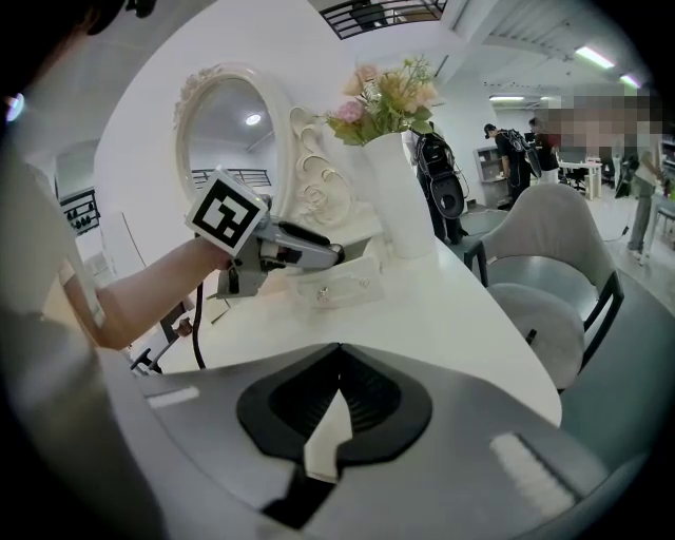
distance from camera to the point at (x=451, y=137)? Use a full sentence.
The point at (x=451, y=137) has a depth from the camera of 224 centimetres.
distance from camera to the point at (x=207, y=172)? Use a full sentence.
The point at (x=207, y=172) has a depth from the camera of 325 centimetres.
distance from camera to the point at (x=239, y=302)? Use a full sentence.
The point at (x=239, y=302) has a depth from the camera of 53 centimetres.
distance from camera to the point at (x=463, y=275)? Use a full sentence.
The point at (x=463, y=275) has a depth from the camera of 20 centimetres.
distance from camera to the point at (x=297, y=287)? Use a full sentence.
The point at (x=297, y=287) has a depth from the camera of 29 centimetres.
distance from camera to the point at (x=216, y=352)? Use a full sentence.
The point at (x=216, y=352) has a depth from the camera of 29 centimetres.
